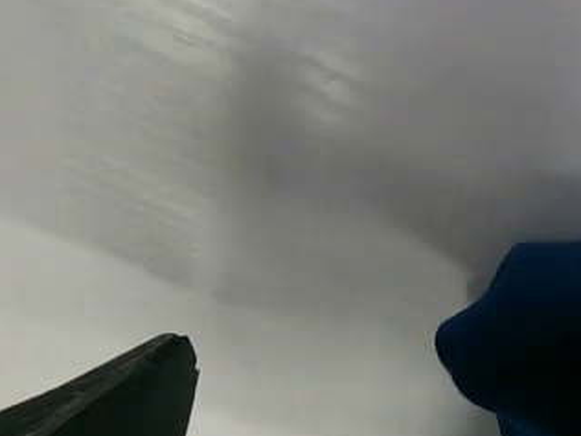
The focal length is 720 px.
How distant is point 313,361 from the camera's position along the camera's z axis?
16.9cm

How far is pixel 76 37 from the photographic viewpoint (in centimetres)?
14.1

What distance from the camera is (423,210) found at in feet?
0.466

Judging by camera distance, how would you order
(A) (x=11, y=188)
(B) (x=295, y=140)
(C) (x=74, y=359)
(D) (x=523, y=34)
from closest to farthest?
1. (D) (x=523, y=34)
2. (B) (x=295, y=140)
3. (A) (x=11, y=188)
4. (C) (x=74, y=359)

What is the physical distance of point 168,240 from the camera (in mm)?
160

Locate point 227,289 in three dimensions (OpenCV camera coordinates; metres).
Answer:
(-0.014, 0.016, 0.164)

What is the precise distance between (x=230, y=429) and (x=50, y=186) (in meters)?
0.075

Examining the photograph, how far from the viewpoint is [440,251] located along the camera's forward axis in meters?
0.146

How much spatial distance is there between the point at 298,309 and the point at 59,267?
0.179 ft

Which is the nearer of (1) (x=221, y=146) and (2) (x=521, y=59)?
(2) (x=521, y=59)

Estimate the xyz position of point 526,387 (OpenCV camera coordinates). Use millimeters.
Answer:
(46, 33, 133)

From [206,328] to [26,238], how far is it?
0.143 ft

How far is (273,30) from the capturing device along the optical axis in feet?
0.429

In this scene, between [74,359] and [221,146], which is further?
[74,359]

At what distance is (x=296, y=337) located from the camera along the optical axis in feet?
0.547

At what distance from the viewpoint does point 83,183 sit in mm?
158

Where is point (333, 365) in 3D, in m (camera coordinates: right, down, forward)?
(0.010, 0.035, 0.169)

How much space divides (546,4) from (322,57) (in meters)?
0.040

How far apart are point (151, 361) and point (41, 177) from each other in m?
0.051

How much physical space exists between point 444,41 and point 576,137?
3.0cm

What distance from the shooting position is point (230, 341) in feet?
0.564

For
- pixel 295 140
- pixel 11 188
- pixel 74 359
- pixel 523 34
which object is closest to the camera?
pixel 523 34

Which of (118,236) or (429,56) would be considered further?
(118,236)
